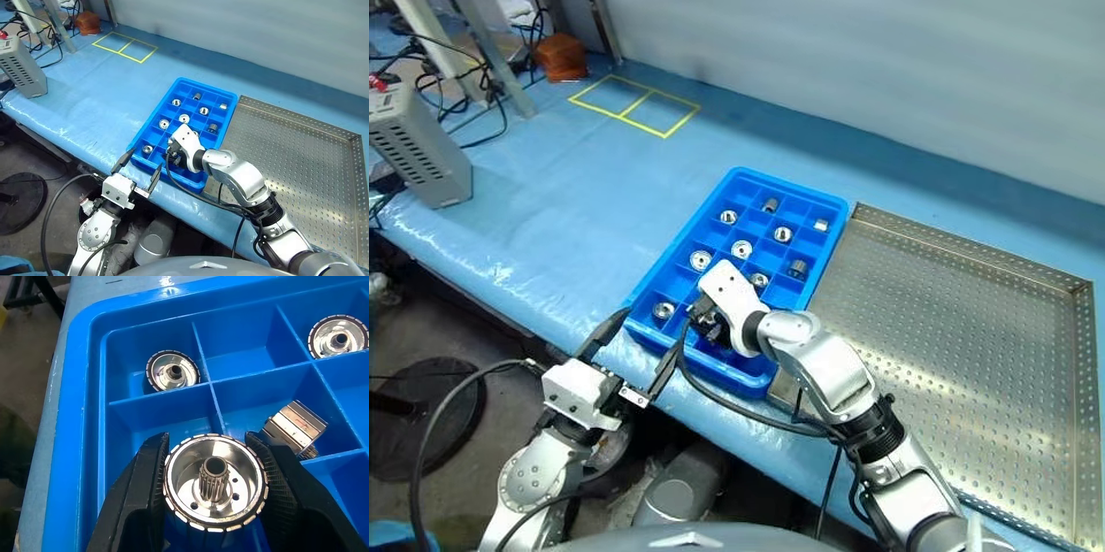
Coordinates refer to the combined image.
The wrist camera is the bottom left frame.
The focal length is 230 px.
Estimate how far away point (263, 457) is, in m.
0.083
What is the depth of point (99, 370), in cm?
12.8
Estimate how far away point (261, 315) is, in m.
0.151
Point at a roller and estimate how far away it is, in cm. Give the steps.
Pixel: (214, 482)
Edge pixels: (173, 526), (248, 447)
Apparent span = sqrt((248 - 173)^2 + (526 - 447)^2) = 109 px
Physical span ≈ 3.8 cm
Depth = focal length * physical span / apparent span = 230 * 3.8 / 109 = 8.0 cm
